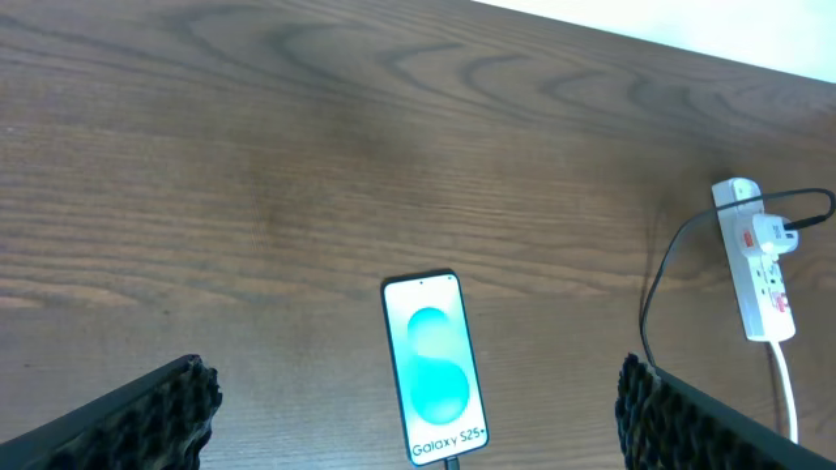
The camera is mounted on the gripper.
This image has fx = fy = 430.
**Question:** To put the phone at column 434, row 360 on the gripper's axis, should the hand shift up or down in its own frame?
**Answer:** down

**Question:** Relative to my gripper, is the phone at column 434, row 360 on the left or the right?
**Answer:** right

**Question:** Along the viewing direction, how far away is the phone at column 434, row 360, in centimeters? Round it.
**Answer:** 38 centimeters

